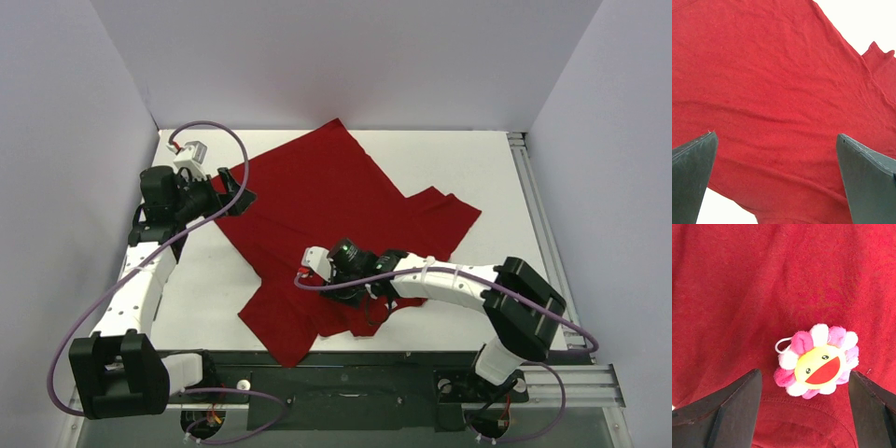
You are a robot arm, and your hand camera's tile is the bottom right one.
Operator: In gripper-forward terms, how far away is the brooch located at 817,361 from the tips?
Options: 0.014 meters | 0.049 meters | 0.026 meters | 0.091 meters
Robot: 0.014 meters
